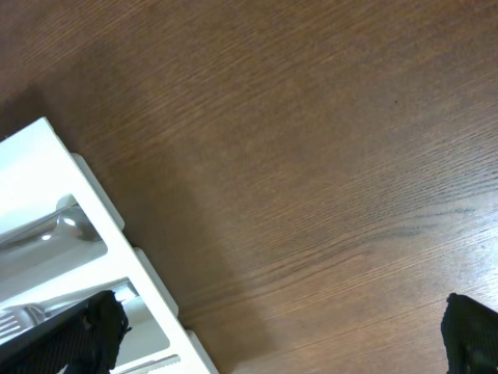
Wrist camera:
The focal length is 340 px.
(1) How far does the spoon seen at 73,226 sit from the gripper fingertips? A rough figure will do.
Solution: 13 in
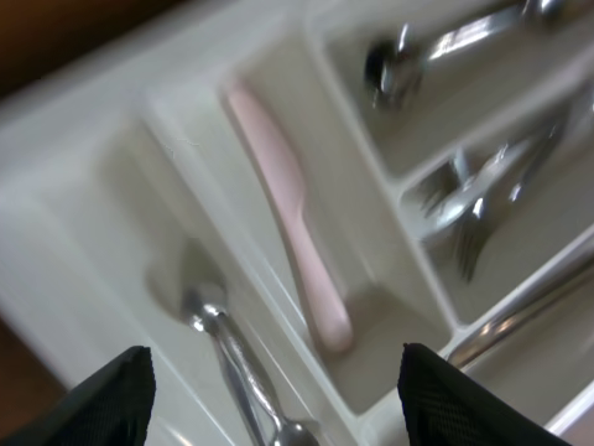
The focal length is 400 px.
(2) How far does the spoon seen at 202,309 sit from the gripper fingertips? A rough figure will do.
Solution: 6 in
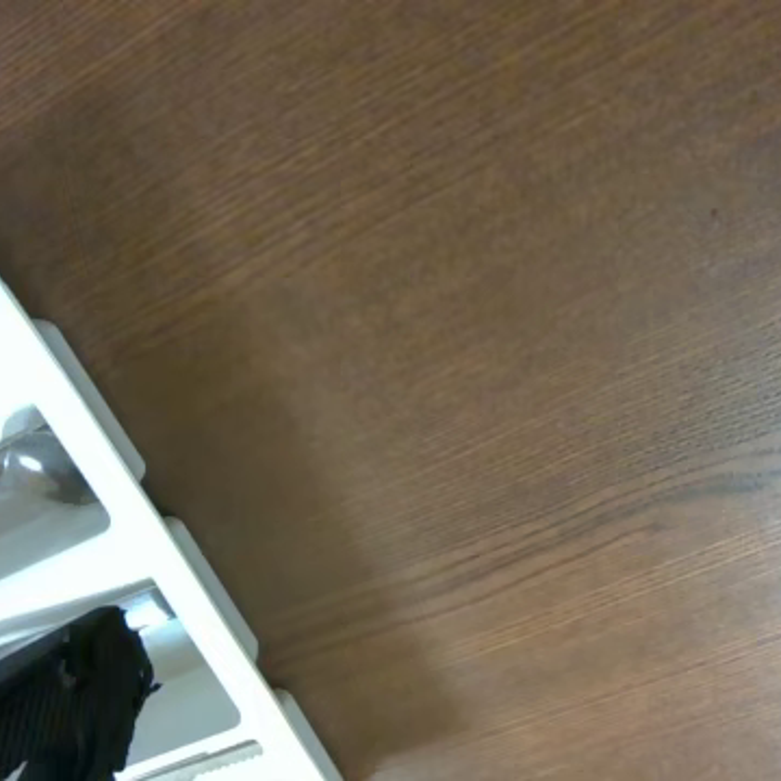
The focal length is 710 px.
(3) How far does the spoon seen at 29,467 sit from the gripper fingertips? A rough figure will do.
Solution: 13 in
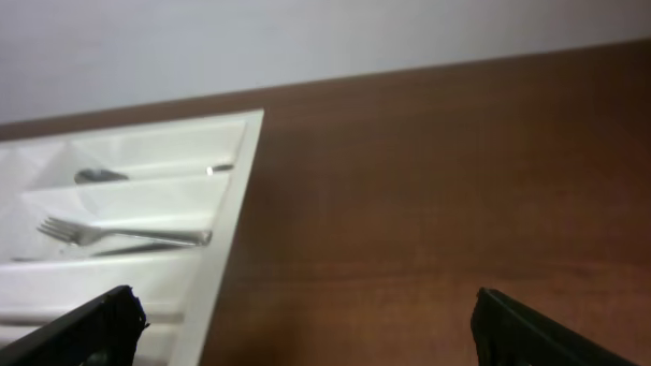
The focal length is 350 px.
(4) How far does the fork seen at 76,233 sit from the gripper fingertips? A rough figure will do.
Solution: 16 in
